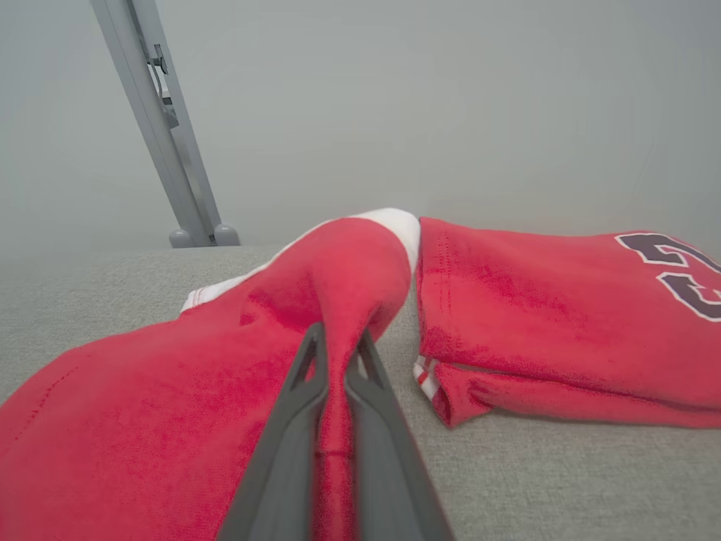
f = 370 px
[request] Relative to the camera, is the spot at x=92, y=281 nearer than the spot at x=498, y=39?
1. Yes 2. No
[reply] 1. Yes
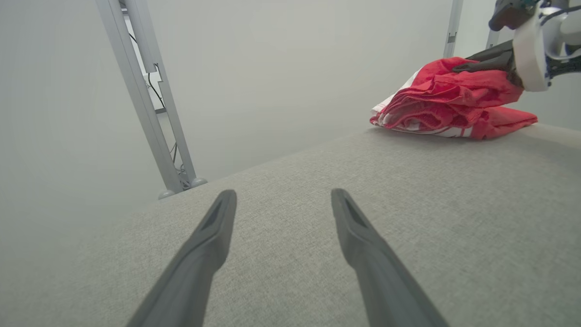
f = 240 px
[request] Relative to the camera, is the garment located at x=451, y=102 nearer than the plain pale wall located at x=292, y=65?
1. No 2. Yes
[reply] 2. Yes
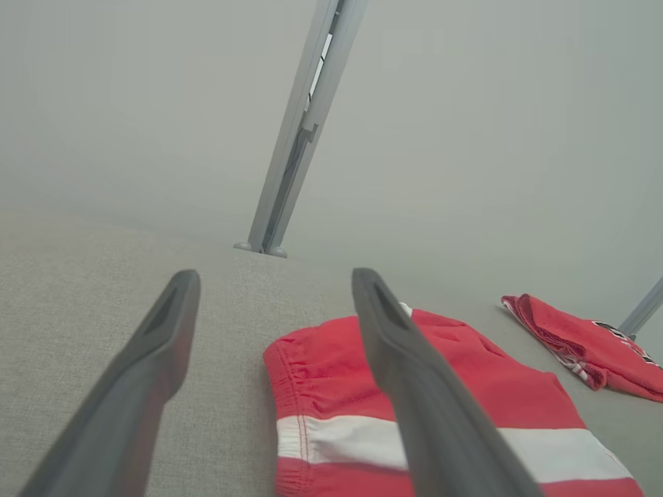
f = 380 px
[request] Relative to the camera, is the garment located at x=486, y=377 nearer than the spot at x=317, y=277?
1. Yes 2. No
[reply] 1. Yes
